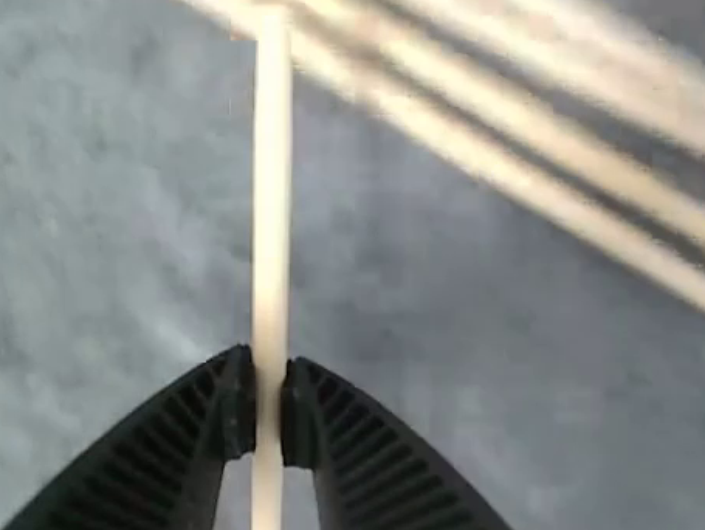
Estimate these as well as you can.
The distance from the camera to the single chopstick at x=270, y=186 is 12.2 cm.
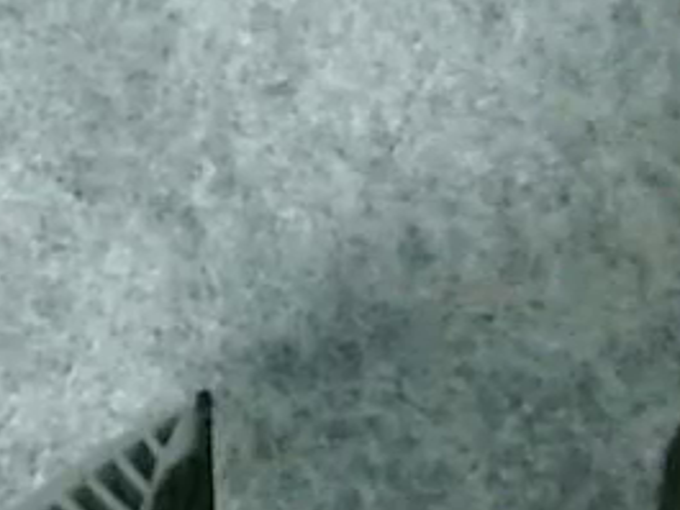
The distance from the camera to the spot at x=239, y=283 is 14.3 cm.
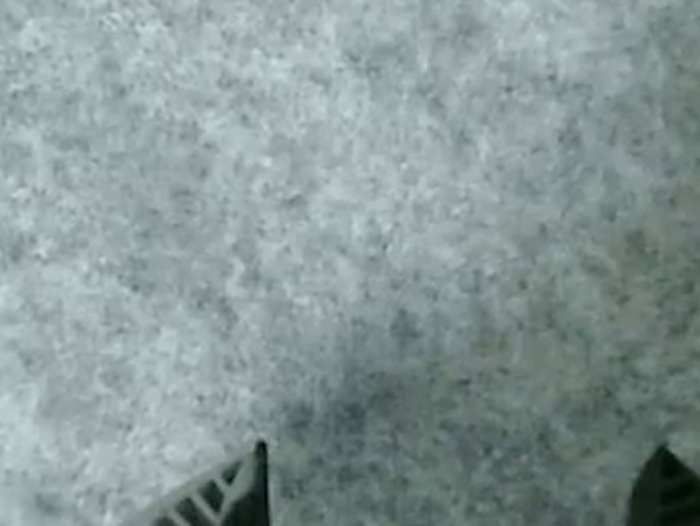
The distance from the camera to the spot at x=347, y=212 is 13.7 cm.
